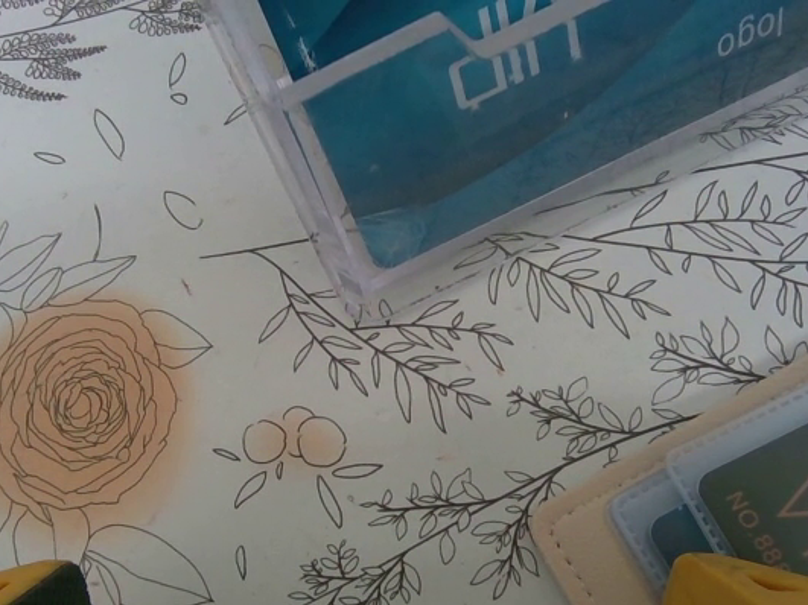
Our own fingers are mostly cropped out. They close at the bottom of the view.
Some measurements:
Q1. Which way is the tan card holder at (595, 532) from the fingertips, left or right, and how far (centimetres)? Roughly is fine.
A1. Something like 4 cm to the right.

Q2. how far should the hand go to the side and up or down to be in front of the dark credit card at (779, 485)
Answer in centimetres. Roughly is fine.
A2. Shift 7 cm to the right and 1 cm up.

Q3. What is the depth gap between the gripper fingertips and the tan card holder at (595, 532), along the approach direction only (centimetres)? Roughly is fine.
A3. 1 cm more.

